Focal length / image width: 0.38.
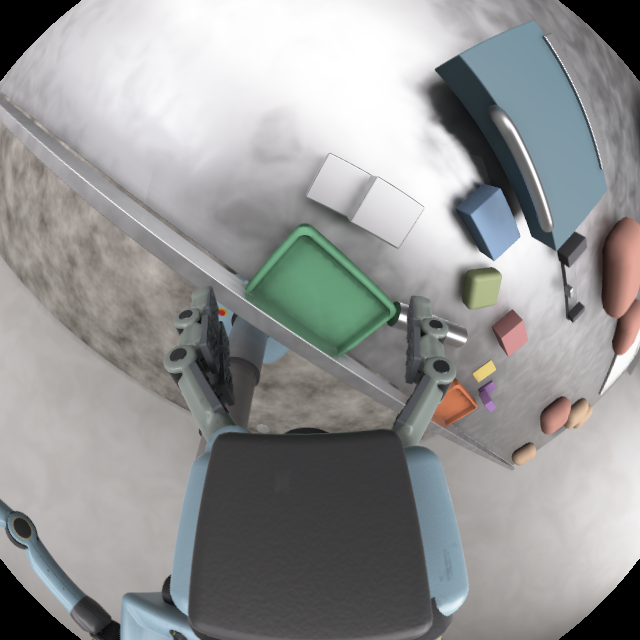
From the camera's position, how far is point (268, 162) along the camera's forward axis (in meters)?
0.205

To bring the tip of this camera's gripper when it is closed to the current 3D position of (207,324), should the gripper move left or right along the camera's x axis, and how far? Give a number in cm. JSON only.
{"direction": "left", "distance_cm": 4.8}

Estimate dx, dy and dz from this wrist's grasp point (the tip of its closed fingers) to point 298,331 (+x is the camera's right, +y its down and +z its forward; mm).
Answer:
(-23, 19, 149)

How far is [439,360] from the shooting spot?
0.094 metres

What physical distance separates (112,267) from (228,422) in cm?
166.1

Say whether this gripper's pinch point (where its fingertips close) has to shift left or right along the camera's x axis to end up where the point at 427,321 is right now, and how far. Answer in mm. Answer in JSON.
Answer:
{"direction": "right", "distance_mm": 60}

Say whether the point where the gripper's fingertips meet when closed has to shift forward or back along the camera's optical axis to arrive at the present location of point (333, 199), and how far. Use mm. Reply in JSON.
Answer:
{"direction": "forward", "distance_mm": 62}

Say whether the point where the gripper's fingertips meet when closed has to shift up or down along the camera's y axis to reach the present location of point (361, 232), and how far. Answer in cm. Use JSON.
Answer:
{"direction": "up", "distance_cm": 9.3}

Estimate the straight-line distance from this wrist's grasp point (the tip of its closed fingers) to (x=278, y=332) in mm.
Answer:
147

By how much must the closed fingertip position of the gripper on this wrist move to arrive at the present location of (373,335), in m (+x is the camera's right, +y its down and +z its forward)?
(0.081, 0.028, 0.197)

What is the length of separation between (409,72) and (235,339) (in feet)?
2.856

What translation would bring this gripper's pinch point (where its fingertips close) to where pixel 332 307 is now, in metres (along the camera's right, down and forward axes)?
(0.019, -0.010, 0.157)

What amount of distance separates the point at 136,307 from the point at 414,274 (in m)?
1.650

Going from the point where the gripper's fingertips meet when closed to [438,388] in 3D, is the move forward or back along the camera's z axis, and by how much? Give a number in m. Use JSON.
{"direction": "back", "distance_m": 0.058}

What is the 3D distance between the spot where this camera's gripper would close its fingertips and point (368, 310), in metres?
0.175

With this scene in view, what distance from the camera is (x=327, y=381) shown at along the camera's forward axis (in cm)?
169.0

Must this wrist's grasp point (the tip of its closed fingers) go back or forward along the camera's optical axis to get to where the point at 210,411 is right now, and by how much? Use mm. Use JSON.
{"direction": "back", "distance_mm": 80}

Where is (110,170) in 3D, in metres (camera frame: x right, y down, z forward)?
(-0.264, -0.188, 0.177)

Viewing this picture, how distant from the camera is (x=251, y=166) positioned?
20.6cm

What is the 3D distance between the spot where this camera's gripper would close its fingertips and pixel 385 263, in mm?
167
